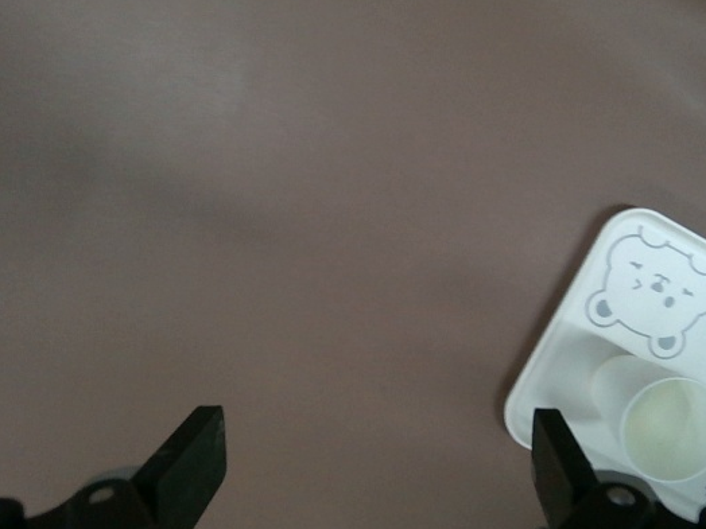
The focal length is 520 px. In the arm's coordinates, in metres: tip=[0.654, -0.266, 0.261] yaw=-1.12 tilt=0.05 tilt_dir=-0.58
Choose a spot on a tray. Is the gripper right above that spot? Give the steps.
Tray: at (656, 294)
Spot straight below the gripper: (385, 294)
Error right in the image ≈ 0.225 m
Error up in the image ≈ -0.006 m
Image right, in the arm's axes = (cos(yaw), sin(yaw)) = (cos(-1.12), sin(-1.12)) = (0.436, -0.900)
Image up, in the arm's axes = (-sin(yaw), cos(yaw)) = (0.900, 0.436)
Move = error right × image right + error up × image up = 0.225 × (0.436, -0.900) + (-0.006) × (0.900, 0.436) = (0.093, -0.205) m
Target = tip + move = (0.654, -0.266) + (0.093, -0.205) = (0.747, -0.471) m
Distance to move = √(0.093² + (-0.205)²) = 0.225 m
Lined up (within 0.02 m)? 0.225 ≥ 0.02, so no
